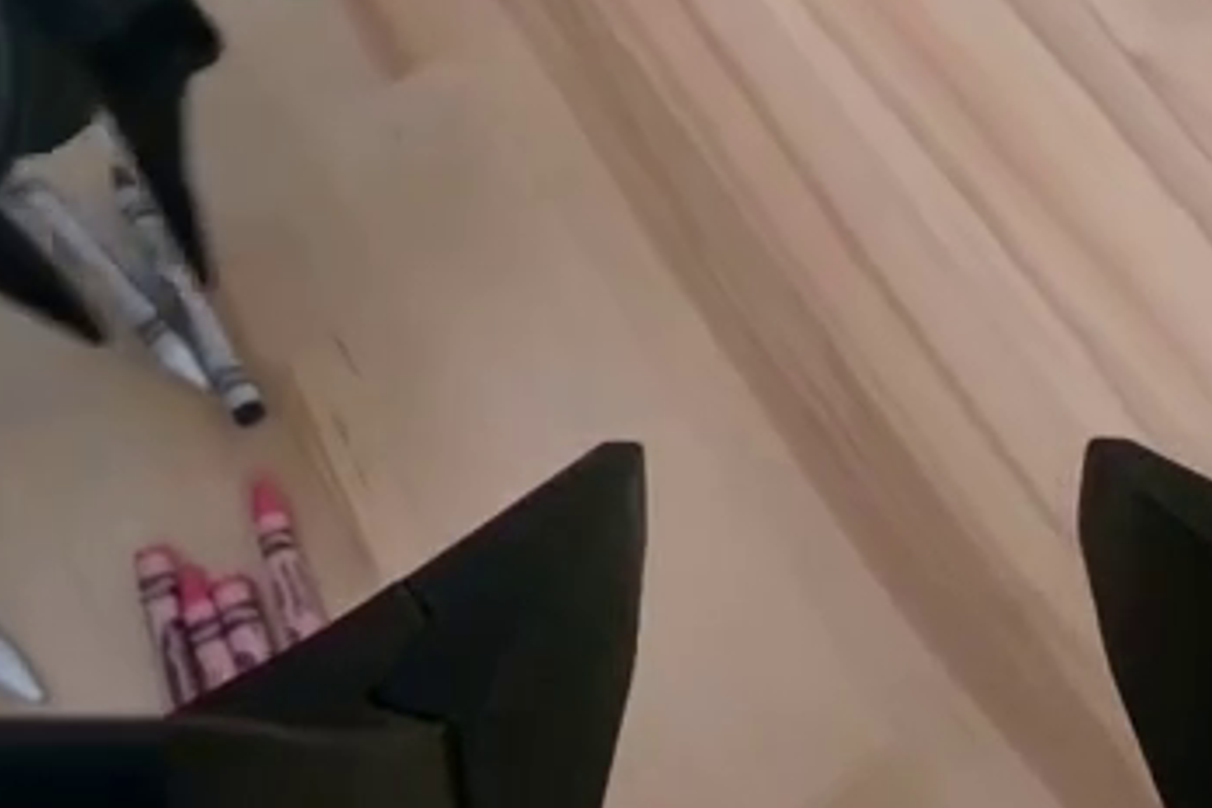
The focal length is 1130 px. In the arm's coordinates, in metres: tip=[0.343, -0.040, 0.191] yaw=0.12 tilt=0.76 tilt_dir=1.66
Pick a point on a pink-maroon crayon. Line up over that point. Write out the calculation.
Pink-maroon crayon: at (276, 541)
Spot straight below the gripper: (784, 658)
Error right in the image ≈ -0.134 m
Error up in the image ≈ 0.028 m
Image right, in the arm's axes = (cos(yaw), sin(yaw)) = (cos(0.12), sin(0.12)) = (0.993, 0.120)
Image up, in the arm's axes = (-sin(yaw), cos(yaw)) = (-0.120, 0.993)
Move = error right · image right + error up · image up = -0.134 · (0.993, 0.120) + 0.028 · (-0.120, 0.993) = (-0.136, 0.012) m
New position = tip + move = (0.343, -0.040) + (-0.136, 0.012) = (0.207, -0.028) m
Length of the move = √((-0.136)² + 0.012²) = 0.137 m
Lined up before moving (within 0.02 m)? 0.137 ≥ 0.02, so no
